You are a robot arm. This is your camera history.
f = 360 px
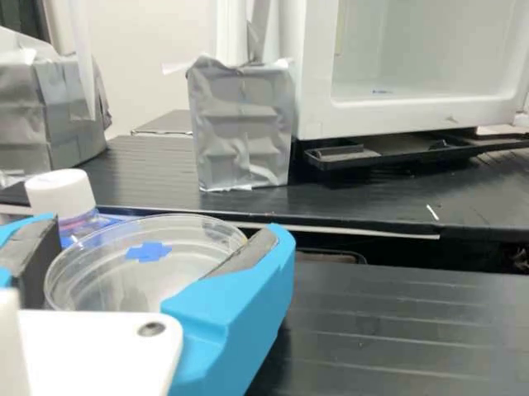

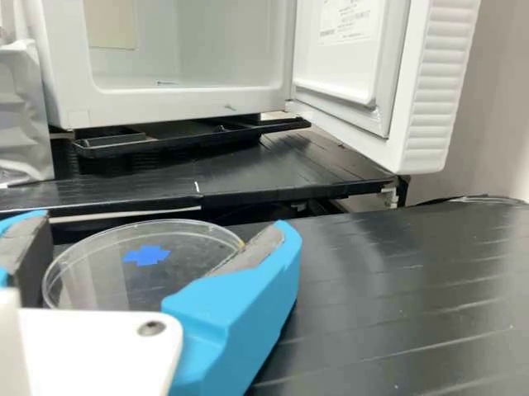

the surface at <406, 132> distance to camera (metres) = 0.235
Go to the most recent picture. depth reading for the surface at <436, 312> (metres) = 0.160
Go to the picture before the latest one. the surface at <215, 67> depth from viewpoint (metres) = 0.307
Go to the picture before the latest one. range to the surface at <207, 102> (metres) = 0.317
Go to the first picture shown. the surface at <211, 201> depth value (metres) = 0.323
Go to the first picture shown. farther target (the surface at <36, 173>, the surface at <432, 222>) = surface at <36, 173>
